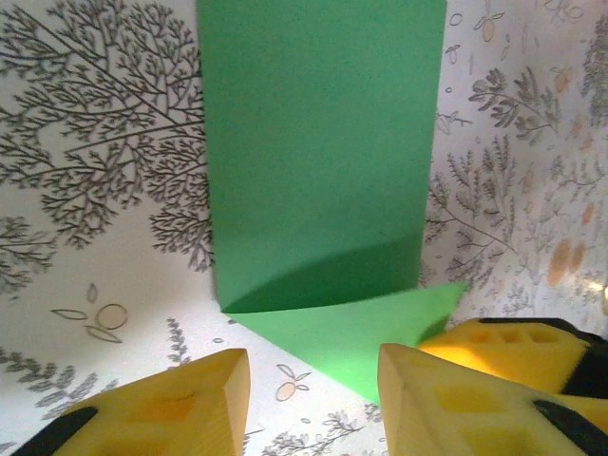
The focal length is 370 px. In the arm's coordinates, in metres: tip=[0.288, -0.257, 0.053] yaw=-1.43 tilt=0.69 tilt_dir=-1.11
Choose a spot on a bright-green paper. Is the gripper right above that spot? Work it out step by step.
Bright-green paper: at (321, 85)
Spot straight below the gripper: (245, 313)
Offset right in the picture ≈ 0.031 m
Offset up in the picture ≈ 0.071 m
Picture right, in the arm's axes = (cos(yaw), sin(yaw)) = (cos(-1.43), sin(-1.43)) = (0.140, -0.990)
Picture up, in the arm's axes = (-sin(yaw), cos(yaw)) = (0.990, 0.140)
Move = offset right * picture right + offset up * picture up = 0.031 * (0.140, -0.990) + 0.071 * (0.990, 0.140) = (0.075, -0.021) m
Target = tip + move = (0.288, -0.257) + (0.075, -0.021) = (0.363, -0.278) m
Length of the move = sqrt(0.075^2 + (-0.021)^2) = 0.078 m
Lined up (within 0.02 m)? 0.078 >= 0.02, so no
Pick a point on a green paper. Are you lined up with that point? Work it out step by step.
Green paper: at (338, 339)
Spot straight below the gripper: (245, 313)
Offset right in the picture ≈ 0.035 m
Offset up in the picture ≈ -0.019 m
Picture right, in the arm's axes = (cos(yaw), sin(yaw)) = (cos(-1.43), sin(-1.43)) = (0.140, -0.990)
Picture up, in the arm's axes = (-sin(yaw), cos(yaw)) = (0.990, 0.140)
Move = offset right * picture right + offset up * picture up = 0.035 * (0.140, -0.990) + (-0.019) * (0.990, 0.140) = (-0.014, -0.037) m
Target = tip + move = (0.288, -0.257) + (-0.014, -0.037) = (0.274, -0.294) m
Length of the move = sqrt((-0.014)^2 + (-0.037)^2) = 0.040 m
Lined up (within 0.02 m)? 0.040 >= 0.02, so no
